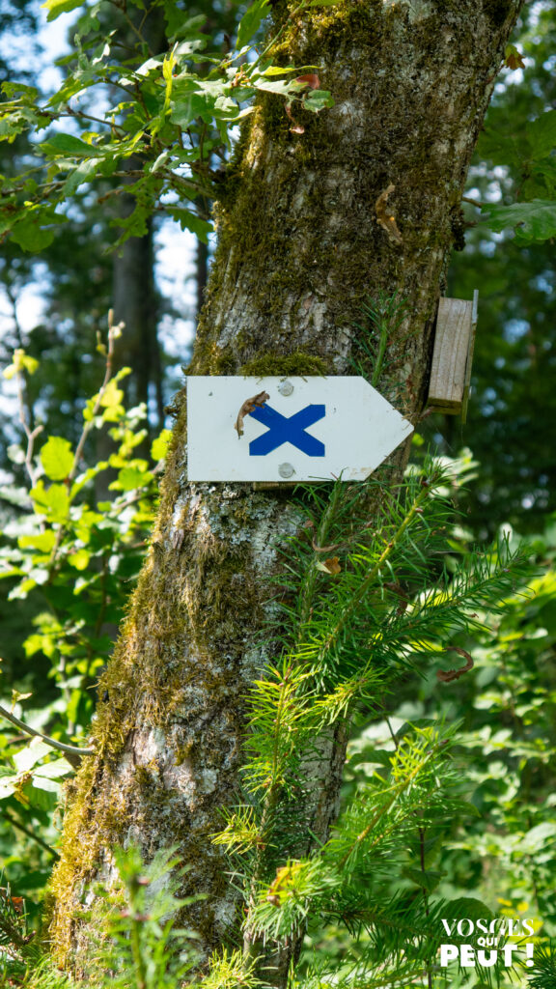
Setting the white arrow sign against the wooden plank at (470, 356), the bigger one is the white arrow sign.
